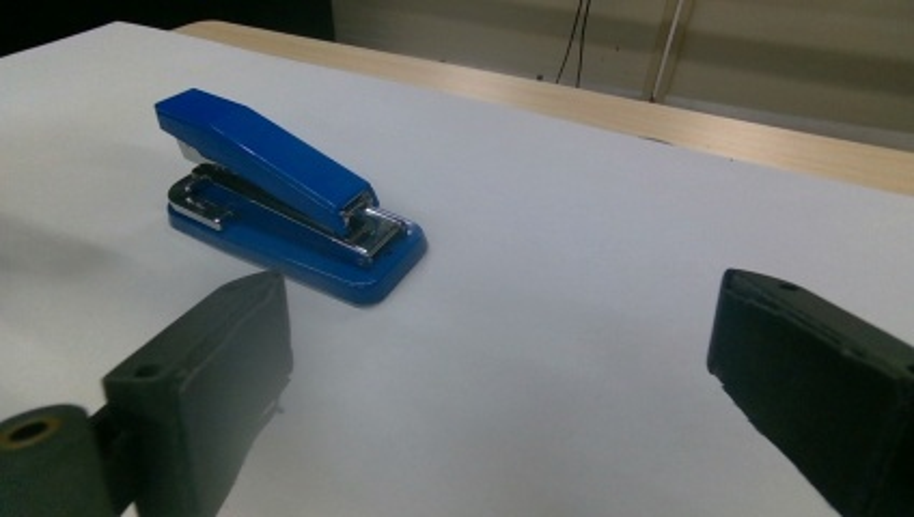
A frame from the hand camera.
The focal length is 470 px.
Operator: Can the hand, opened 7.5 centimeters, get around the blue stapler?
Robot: Yes.
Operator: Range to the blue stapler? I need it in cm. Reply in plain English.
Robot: From the look of it, the blue stapler is 21.1 centimeters from the camera.
